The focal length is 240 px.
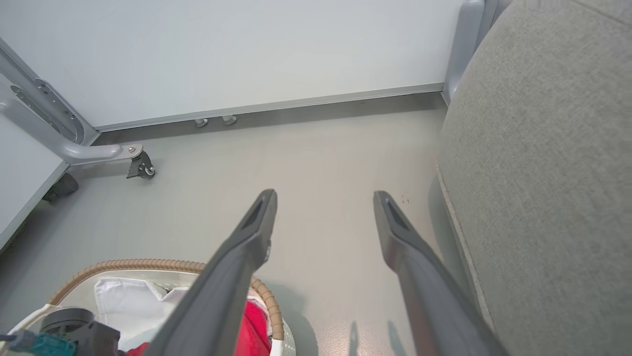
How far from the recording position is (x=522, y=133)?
164 millimetres

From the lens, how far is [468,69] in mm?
251

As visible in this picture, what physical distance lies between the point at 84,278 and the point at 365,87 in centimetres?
56.3

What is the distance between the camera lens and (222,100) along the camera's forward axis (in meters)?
0.576

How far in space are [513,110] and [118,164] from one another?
855 mm

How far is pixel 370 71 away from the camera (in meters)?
0.507

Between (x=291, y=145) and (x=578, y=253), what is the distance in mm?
518

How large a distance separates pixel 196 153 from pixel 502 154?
0.639 metres

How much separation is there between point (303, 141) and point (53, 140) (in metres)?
0.580

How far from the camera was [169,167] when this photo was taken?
615 millimetres

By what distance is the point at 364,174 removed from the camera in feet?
1.614

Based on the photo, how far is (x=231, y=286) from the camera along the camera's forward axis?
2.63 inches

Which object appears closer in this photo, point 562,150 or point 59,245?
point 562,150

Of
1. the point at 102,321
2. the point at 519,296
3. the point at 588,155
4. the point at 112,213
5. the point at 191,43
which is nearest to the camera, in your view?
the point at 588,155

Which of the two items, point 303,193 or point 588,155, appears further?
point 303,193

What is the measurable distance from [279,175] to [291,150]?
7.9 cm

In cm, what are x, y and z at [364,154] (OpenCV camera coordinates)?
(10.5, -4.9, 52.6)

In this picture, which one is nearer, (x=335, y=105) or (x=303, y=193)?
(x=303, y=193)

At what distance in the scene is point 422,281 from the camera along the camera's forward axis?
0.068 metres

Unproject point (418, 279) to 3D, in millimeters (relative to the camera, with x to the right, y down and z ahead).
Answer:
(29, 30, 69)

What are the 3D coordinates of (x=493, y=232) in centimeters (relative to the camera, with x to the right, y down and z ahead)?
(14.7, 4.6, 19.8)

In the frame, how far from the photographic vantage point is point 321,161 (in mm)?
534

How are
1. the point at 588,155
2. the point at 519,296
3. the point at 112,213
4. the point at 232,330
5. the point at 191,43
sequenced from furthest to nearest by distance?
the point at 112,213, the point at 191,43, the point at 519,296, the point at 588,155, the point at 232,330
